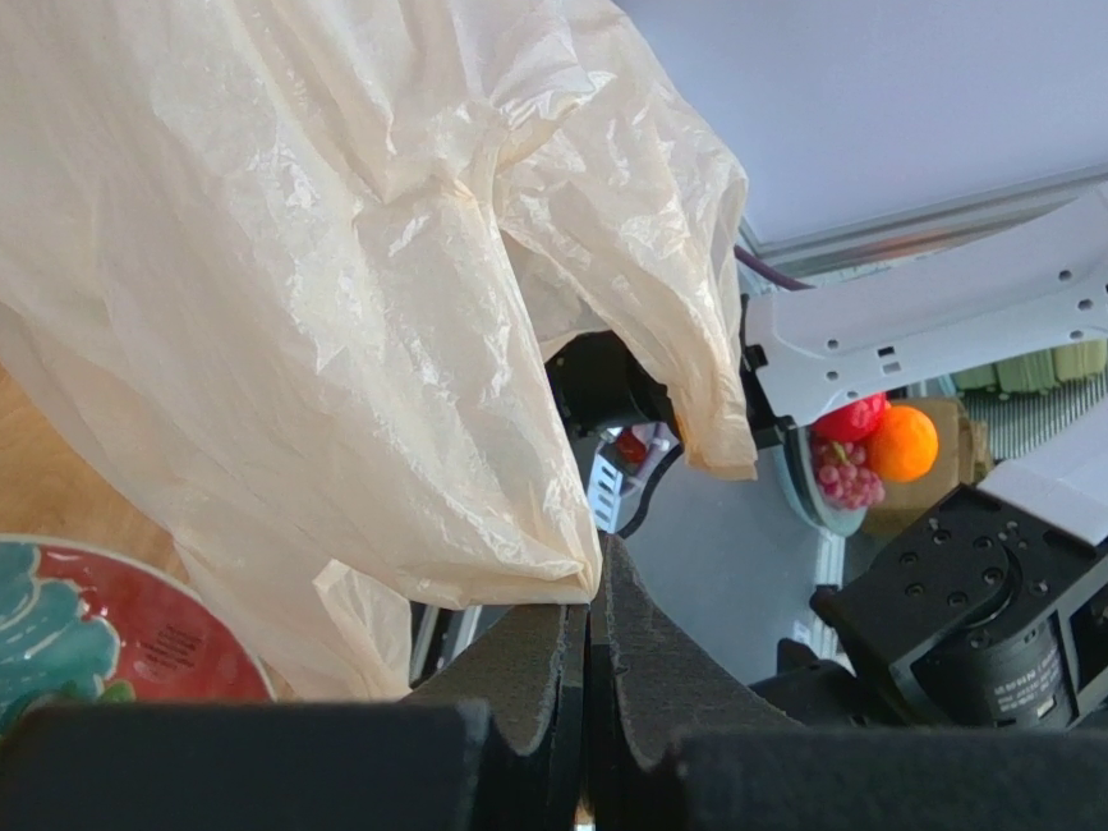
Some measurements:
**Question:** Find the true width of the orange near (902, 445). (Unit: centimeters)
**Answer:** Around 6.6 centimeters

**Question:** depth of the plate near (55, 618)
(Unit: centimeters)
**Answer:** Around 28.0 centimeters

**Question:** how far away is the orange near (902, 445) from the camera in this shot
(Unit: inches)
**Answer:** Around 32.1 inches

